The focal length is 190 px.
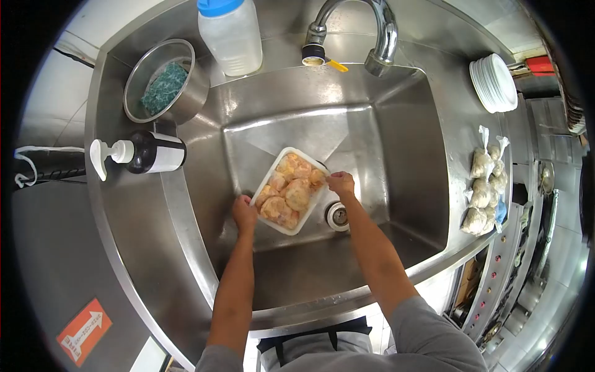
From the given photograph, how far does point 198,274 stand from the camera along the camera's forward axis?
359mm

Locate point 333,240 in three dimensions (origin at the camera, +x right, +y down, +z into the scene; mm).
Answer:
(128, 179, 792)

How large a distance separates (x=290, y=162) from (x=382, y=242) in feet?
1.305

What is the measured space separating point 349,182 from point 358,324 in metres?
0.461

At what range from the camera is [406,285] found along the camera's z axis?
0.900 feet

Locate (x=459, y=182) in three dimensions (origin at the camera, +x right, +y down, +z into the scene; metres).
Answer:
(0.440, -0.045, 0.403)

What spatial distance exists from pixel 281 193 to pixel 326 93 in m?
0.408

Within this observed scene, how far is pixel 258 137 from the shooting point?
67.3 centimetres

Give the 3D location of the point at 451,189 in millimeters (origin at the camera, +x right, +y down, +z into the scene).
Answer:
(399, -24, 401)

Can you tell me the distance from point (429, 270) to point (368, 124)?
57.8 centimetres

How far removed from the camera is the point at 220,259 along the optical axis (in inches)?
15.80

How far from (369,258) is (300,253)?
17.72 inches

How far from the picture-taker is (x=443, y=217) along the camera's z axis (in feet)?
1.448

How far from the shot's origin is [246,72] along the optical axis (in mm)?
293

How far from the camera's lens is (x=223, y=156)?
62.1cm

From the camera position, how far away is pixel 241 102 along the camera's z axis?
2.080 feet

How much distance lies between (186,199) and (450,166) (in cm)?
63.4

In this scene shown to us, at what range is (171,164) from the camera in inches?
10.75
